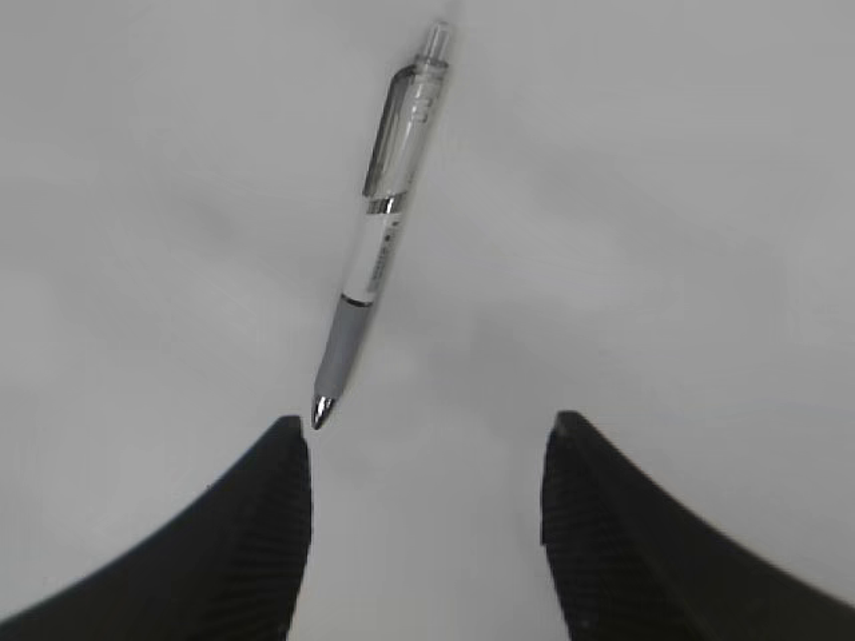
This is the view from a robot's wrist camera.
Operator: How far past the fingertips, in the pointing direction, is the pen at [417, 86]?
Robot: Roughly 0.126m.
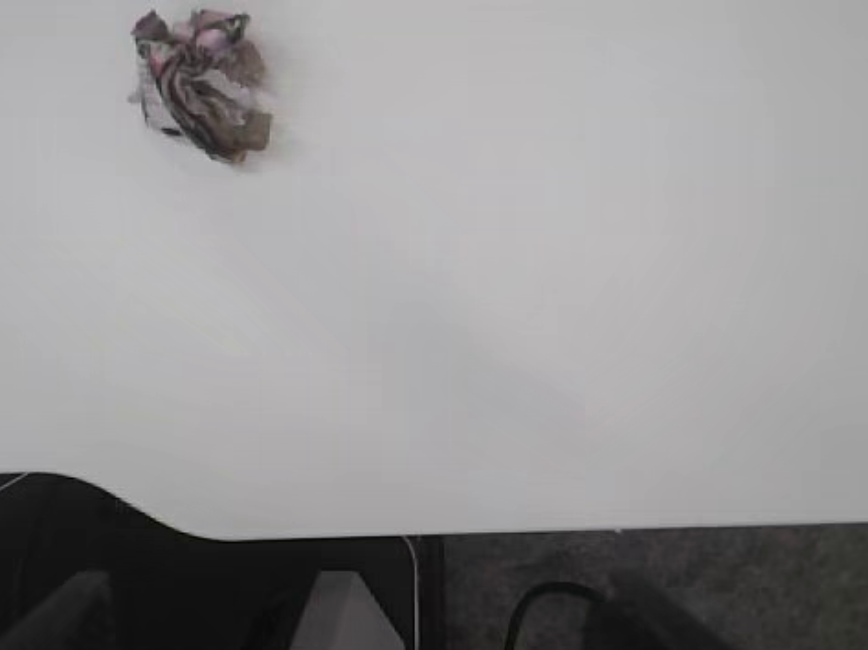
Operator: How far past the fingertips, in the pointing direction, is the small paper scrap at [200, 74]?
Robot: Roughly 0.172m.
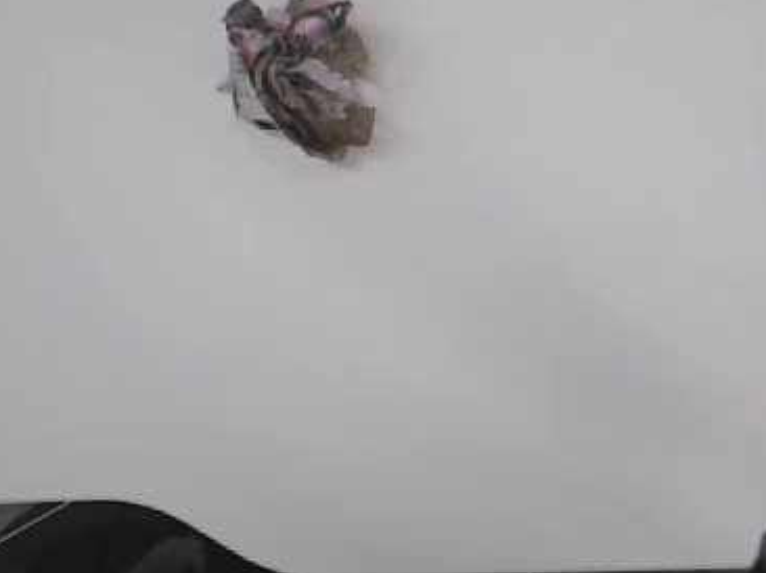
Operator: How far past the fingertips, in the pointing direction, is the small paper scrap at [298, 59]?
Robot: Roughly 0.174m.
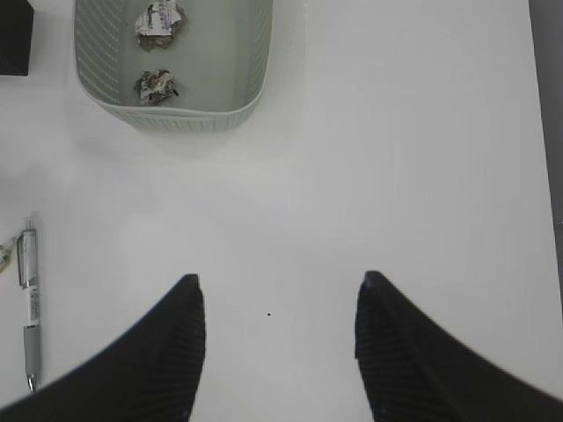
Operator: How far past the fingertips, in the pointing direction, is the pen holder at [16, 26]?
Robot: Roughly 0.335m.
